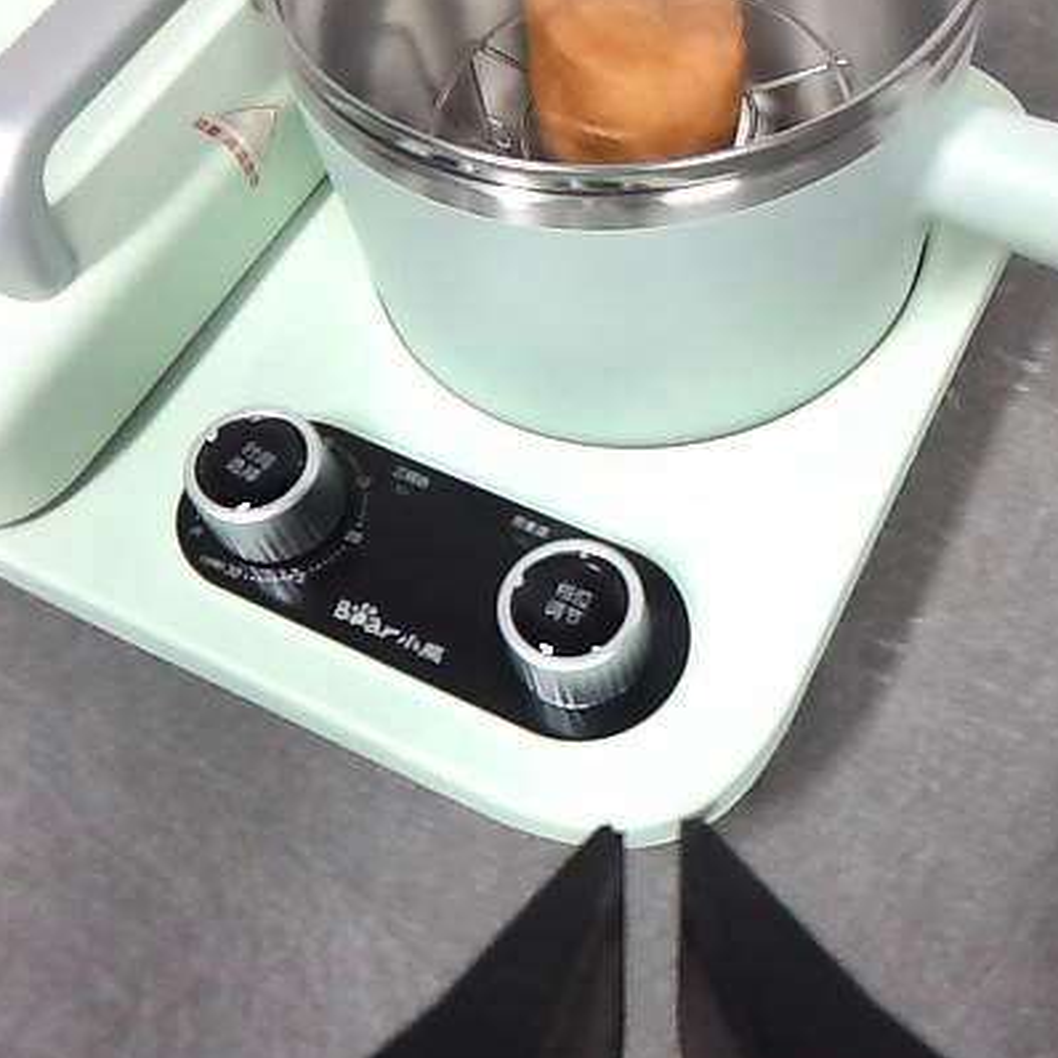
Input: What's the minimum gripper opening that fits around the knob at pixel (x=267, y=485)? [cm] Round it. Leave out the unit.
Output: 3
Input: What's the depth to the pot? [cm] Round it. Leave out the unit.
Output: 25
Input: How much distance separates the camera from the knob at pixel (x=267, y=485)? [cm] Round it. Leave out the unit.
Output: 28
